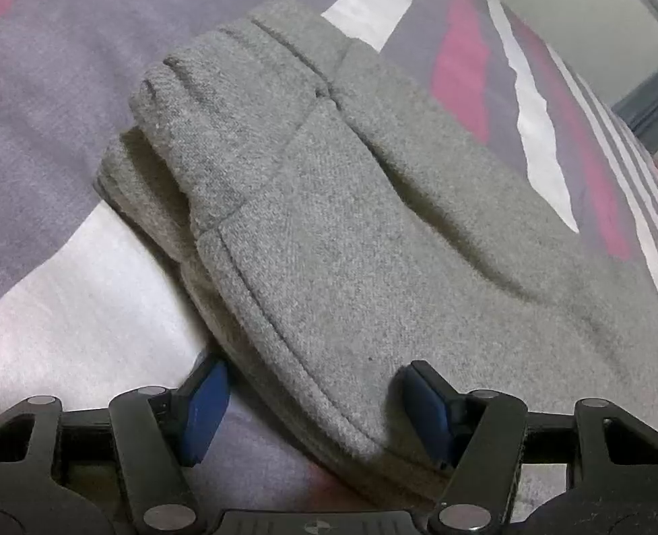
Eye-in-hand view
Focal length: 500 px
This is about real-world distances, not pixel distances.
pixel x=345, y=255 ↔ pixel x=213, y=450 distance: 2.6 inches.
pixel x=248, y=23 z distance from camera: 6.7 inches.
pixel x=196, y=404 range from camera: 4.2 inches.
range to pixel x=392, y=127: 7.8 inches.
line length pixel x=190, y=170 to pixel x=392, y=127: 4.0 inches.
